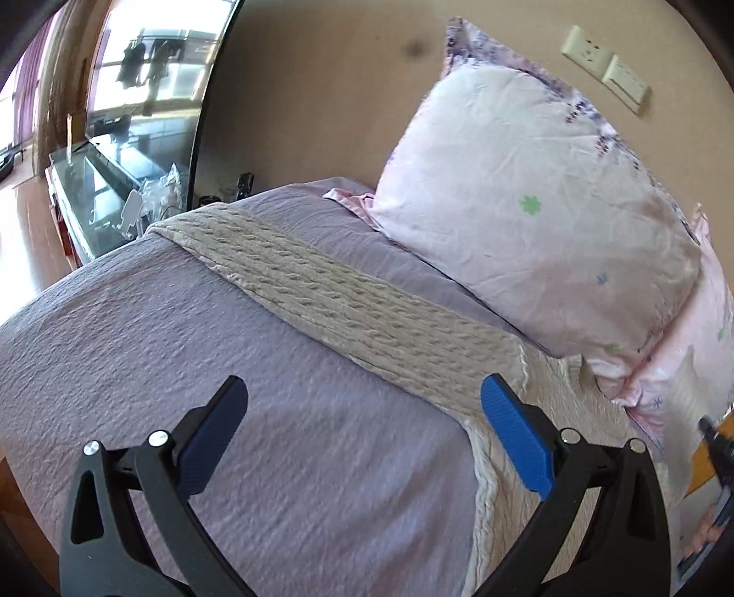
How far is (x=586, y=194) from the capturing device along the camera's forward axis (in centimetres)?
24.0

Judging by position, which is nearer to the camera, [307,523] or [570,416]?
[307,523]

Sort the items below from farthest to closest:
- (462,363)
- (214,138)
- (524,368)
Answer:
1. (214,138)
2. (524,368)
3. (462,363)

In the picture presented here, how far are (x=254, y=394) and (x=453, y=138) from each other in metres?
0.339

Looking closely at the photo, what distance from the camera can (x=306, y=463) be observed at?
14.1 cm

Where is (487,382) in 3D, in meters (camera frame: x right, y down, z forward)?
(0.048, 0.032, 0.101)

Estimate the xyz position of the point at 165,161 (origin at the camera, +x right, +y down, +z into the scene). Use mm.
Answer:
(-465, -324, 473)

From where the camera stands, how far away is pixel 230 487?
0.111 m

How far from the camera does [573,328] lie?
29.7 centimetres

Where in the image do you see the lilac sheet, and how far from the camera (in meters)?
(229, 348), 0.173 meters

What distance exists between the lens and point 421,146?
0.317 m

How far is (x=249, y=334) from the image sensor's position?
0.189 meters

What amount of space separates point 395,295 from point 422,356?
0.243 ft

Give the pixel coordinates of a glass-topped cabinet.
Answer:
(95, 184)

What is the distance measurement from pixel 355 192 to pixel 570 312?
15.08 inches

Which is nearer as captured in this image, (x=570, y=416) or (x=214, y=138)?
(x=570, y=416)

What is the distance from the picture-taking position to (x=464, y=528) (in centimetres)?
14.0

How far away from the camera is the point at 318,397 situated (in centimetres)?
17.6

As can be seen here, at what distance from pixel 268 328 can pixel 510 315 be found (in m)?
0.287
